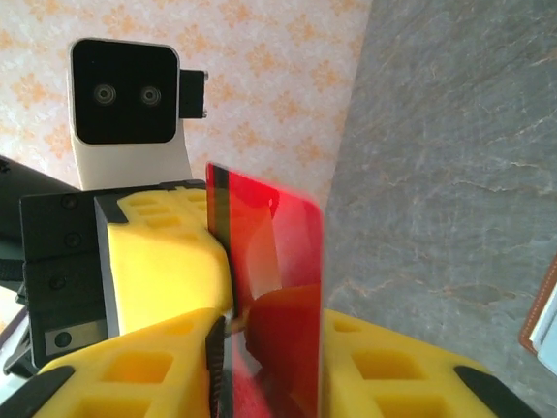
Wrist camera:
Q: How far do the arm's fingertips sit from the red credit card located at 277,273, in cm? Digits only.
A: 2.6
